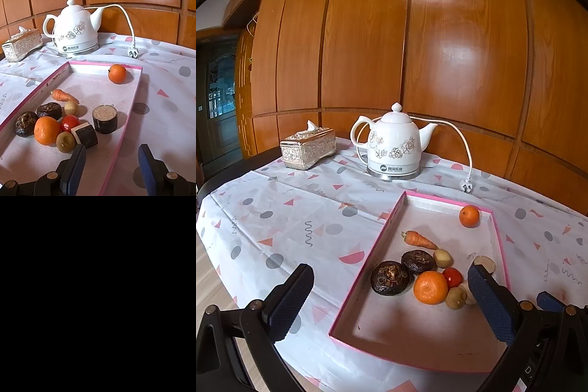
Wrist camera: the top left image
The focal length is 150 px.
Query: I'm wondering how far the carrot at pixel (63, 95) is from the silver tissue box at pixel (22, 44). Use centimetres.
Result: About 43.9 cm, straight-line.
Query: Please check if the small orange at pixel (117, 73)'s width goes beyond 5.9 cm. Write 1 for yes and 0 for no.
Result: 0
